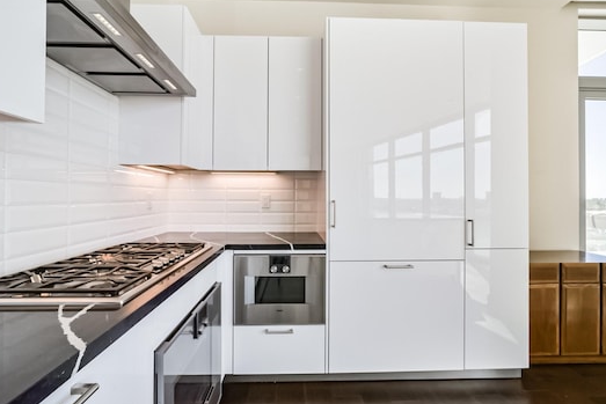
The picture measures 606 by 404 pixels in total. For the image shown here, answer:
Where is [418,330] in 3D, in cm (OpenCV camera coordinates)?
(70, 78, 242)

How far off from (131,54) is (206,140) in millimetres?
1141

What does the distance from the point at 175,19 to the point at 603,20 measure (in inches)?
137

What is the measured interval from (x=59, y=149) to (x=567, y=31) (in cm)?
373

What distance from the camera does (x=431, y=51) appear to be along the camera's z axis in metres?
2.39

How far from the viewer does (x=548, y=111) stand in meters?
3.22

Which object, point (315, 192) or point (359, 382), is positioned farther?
point (315, 192)

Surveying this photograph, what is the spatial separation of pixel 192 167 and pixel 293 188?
33.0 inches

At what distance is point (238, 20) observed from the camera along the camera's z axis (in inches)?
121

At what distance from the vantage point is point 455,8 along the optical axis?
10.5 ft

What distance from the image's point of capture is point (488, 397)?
2313 millimetres

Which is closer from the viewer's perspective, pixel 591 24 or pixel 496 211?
pixel 496 211

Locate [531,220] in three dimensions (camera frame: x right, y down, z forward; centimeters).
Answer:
(185, 15, 323)

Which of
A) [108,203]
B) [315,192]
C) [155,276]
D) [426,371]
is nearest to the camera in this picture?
[155,276]

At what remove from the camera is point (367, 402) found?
2.24 meters

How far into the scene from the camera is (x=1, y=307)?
0.99 m

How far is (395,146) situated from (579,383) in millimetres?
1868

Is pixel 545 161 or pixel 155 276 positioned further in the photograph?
pixel 545 161

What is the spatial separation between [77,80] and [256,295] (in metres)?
1.47

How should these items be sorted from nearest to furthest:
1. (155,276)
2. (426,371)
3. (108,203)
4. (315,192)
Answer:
(155,276) → (108,203) → (426,371) → (315,192)

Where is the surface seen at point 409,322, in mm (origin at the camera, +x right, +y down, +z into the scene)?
(642, 725, 2411)

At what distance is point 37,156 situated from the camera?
1511mm

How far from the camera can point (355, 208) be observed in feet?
7.78
